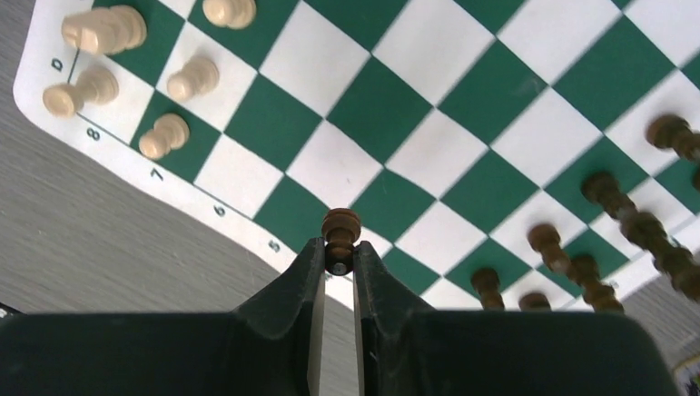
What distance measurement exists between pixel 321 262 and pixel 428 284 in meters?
0.132

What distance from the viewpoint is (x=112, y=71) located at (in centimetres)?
18.3

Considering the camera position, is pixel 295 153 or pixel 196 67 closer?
pixel 196 67

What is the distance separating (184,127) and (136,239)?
0.286ft

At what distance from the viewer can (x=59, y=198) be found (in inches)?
8.77

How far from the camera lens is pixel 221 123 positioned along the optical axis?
19.3 centimetres

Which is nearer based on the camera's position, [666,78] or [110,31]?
[110,31]

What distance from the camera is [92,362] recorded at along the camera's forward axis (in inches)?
1.22

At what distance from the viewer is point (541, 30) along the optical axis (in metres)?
0.164

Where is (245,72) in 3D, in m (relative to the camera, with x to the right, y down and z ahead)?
(-0.048, -0.058, 0.180)

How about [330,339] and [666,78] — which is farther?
[330,339]

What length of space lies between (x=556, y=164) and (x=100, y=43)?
0.205 metres

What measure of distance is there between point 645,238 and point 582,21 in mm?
110

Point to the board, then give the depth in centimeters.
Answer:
[392,104], 18.3 centimeters

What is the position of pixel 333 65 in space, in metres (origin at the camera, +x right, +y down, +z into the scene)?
(-0.007, -0.059, 0.176)

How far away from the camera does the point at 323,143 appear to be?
19.5 centimetres

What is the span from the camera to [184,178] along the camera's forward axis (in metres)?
0.210

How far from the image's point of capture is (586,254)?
218mm
